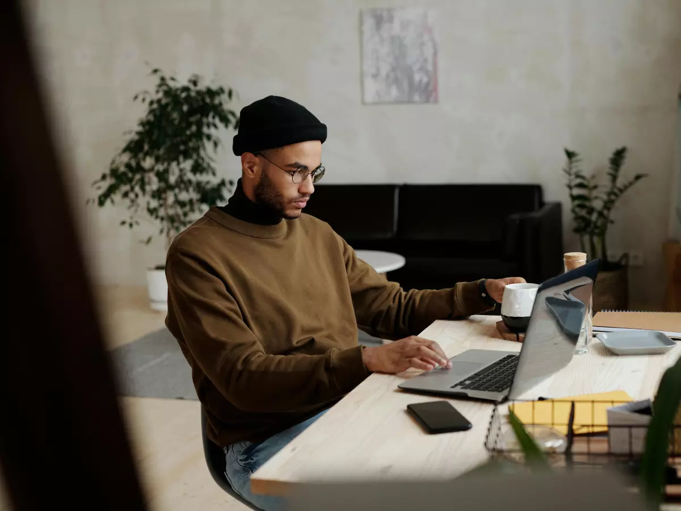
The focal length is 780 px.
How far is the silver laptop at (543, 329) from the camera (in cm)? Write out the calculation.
Edges: (411, 391), (596, 260)
Actual size parallel to the image plane ≈ 37.8 cm
Size in pixels = sqrt((596 - 411)^2 + (391 - 260)^2) = 227 px
Depth = focal length * actual size / size in pixels = 780 * 37.8 / 227 = 129.9 cm
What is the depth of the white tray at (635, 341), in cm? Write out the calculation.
Edges: (601, 342), (675, 342)
Actual size parallel to the image plane ≈ 14.7 cm
Size in pixels = 675 - 601 = 74 px
Depth = focal length * actual size / size in pixels = 780 * 14.7 / 74 = 154.9 cm
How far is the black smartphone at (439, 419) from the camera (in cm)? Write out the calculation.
Edges: (406, 406), (471, 426)
Actual size parallel to the image plane ≈ 10.2 cm
Size in pixels = sqrt((471 - 406)^2 + (426 - 406)^2) = 68 px
Depth = focal length * actual size / size in pixels = 780 * 10.2 / 68 = 117.0 cm
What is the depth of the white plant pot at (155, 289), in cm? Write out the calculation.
Edges: (155, 267), (159, 311)
Actual size parallel to the image plane ≈ 30.9 cm
Size in pixels = sqrt((159 - 155)^2 + (311 - 267)^2) = 44 px
Depth = focal length * actual size / size in pixels = 780 * 30.9 / 44 = 547.8 cm
